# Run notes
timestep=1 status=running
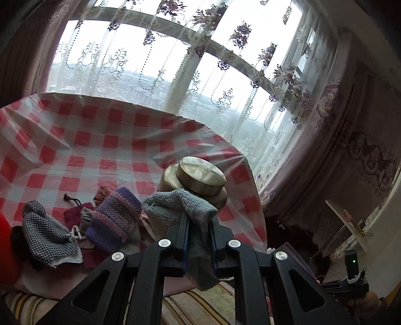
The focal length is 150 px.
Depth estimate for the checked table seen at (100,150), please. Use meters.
0.456 metres
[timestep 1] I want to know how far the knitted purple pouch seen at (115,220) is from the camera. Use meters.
0.233 metres
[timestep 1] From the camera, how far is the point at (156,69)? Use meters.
0.538 metres
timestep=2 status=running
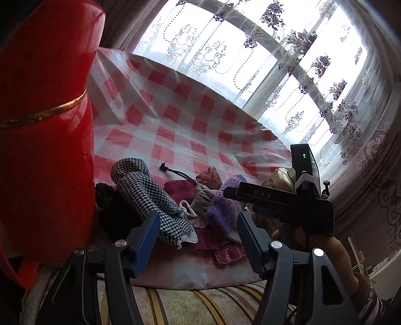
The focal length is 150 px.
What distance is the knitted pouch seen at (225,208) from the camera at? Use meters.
0.247 metres
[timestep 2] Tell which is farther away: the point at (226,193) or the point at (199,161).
The point at (199,161)
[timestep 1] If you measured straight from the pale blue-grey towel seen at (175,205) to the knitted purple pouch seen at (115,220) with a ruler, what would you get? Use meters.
0.186 metres
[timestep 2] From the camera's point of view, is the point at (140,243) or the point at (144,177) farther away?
The point at (144,177)
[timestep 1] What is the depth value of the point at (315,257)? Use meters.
1.175 metres
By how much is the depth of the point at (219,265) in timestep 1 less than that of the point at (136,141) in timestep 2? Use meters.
0.281 metres
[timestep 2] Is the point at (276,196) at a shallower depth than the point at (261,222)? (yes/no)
Yes
